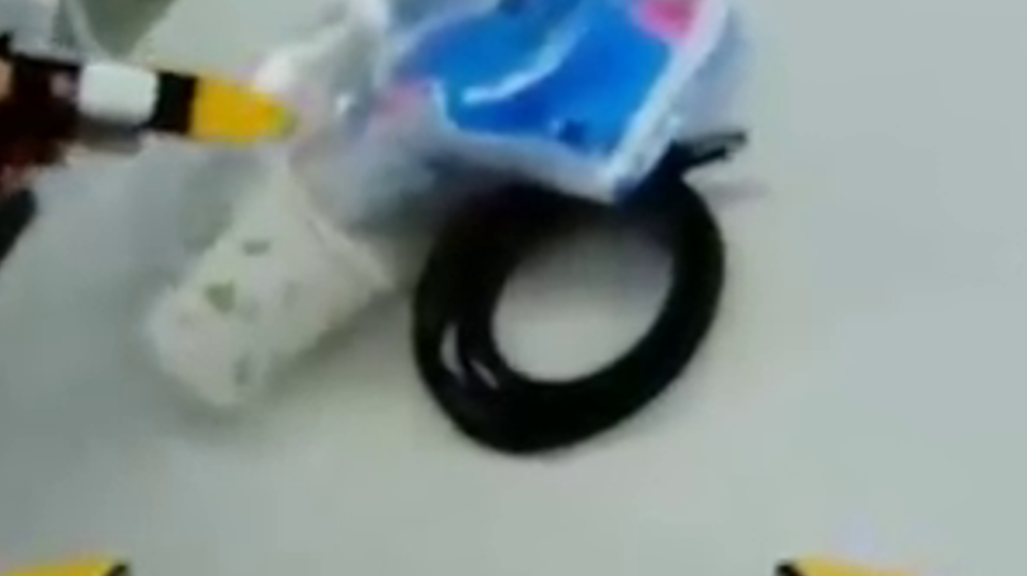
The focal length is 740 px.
need width of the small cream-coloured paper cup -> 49 millimeters.
Estimate the camera's range to the small cream-coloured paper cup. -> 246 millimeters.
